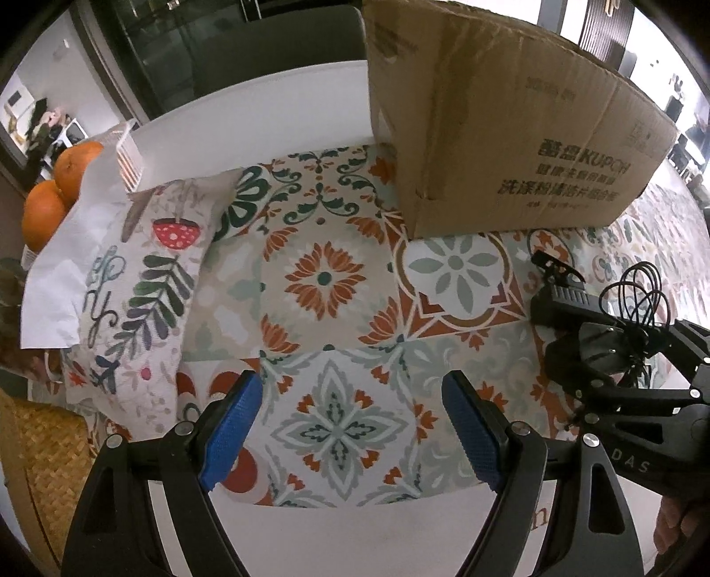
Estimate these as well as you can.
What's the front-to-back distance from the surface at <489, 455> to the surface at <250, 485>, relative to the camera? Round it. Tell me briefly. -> About 7 cm further away.
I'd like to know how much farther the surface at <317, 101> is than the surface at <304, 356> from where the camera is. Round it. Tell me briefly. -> Depth difference is 12 cm.
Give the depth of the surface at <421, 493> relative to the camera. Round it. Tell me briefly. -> Roughly 13 cm.
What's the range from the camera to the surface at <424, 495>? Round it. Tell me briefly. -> Its depth is about 13 cm.
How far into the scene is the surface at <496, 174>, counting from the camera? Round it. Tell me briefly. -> The depth is 12 cm.
